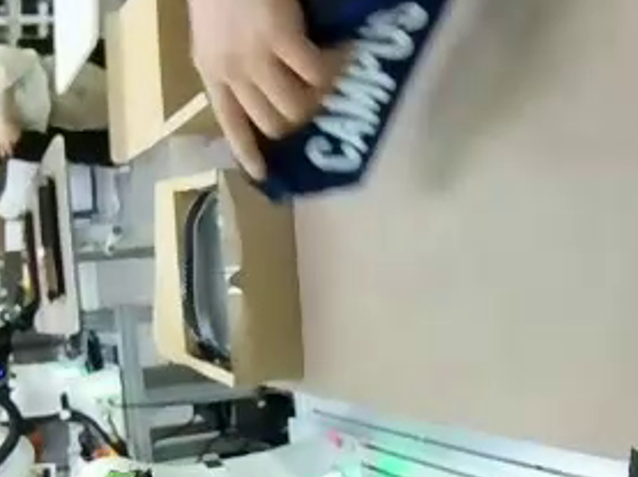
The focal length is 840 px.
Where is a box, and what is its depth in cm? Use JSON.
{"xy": [256, 226], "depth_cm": 91.6}
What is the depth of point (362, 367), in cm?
82.8
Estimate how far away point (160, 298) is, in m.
1.186
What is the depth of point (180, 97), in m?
1.081
